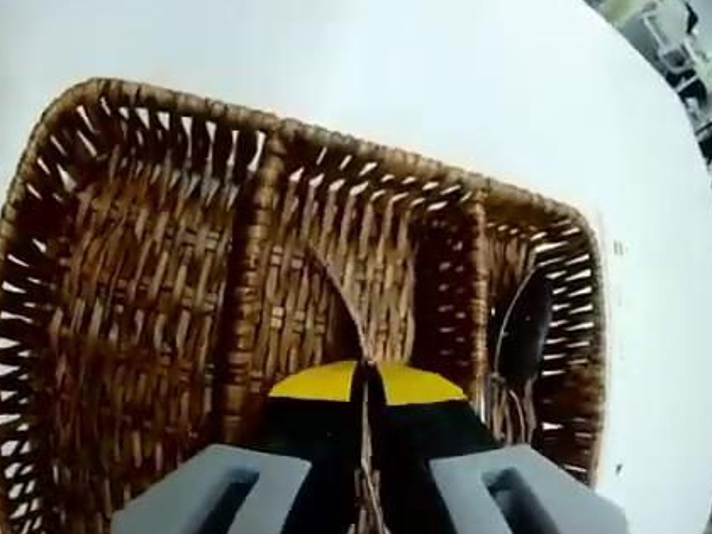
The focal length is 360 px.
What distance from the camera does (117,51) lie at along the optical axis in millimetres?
137

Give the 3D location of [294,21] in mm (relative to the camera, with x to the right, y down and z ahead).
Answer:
(-38, -146, 177)

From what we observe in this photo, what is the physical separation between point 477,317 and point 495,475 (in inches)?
2.90

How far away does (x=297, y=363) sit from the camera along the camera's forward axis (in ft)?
0.461

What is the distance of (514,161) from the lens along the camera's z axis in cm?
21.1

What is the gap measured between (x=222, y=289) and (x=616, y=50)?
0.596 metres

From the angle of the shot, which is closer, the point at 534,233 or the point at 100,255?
the point at 100,255

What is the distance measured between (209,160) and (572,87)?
32.3cm

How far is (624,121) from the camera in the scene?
0.973 feet

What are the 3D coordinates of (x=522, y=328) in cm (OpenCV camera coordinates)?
(8.1, 3.2, 16.2)

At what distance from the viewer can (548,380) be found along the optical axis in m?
0.170

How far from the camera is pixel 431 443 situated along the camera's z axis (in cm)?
7.2

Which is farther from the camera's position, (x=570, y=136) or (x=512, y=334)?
(x=570, y=136)

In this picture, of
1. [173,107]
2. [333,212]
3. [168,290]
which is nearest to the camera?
[173,107]

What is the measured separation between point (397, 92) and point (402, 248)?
9.5 cm

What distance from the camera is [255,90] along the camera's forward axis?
0.524 ft

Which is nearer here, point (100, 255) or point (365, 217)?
point (100, 255)

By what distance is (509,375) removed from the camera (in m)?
0.164

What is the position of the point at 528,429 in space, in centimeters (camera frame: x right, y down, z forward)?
(9.3, 9.4, 16.8)

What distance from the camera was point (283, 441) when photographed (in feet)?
0.237

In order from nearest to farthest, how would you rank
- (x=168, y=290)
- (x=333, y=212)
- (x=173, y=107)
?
(x=173, y=107) → (x=168, y=290) → (x=333, y=212)

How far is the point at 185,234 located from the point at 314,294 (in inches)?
2.31

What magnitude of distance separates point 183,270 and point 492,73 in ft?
0.792
